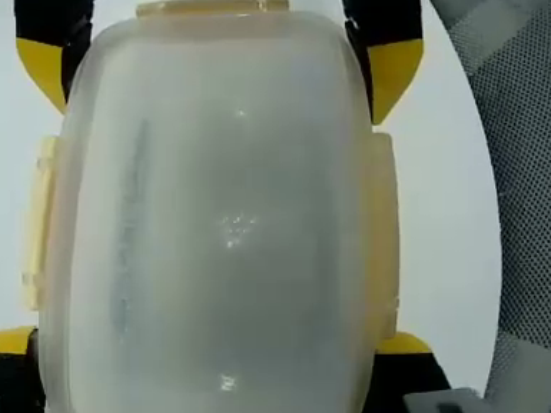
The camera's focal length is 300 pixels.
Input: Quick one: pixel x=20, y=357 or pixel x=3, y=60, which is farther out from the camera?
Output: pixel x=3, y=60
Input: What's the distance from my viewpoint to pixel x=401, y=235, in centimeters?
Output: 16 centimeters
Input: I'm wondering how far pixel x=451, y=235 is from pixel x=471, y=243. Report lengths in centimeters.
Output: 2 centimeters
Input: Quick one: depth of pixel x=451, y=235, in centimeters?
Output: 16 centimeters
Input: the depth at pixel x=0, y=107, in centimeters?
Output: 16 centimeters
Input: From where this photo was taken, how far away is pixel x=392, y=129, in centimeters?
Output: 17 centimeters
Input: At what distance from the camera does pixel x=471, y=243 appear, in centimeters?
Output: 16 centimeters
